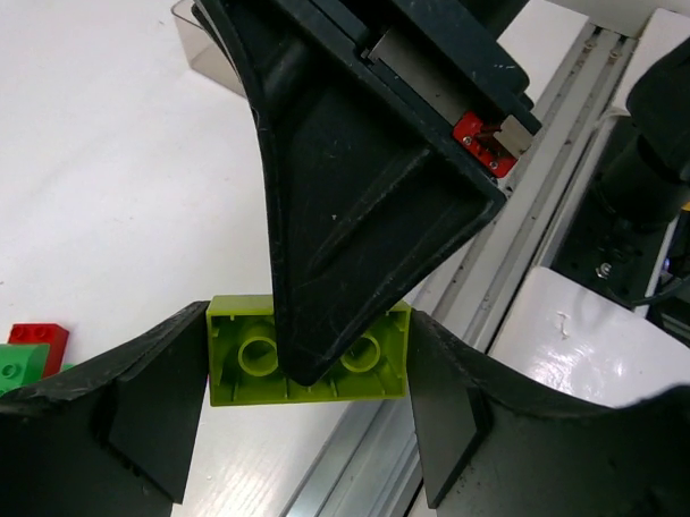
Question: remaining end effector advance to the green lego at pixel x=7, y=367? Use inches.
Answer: 1.8

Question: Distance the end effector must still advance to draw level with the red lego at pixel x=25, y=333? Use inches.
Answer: 3.1

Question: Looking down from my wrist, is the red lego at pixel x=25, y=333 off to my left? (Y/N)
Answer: Y

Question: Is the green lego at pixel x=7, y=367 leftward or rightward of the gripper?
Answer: left

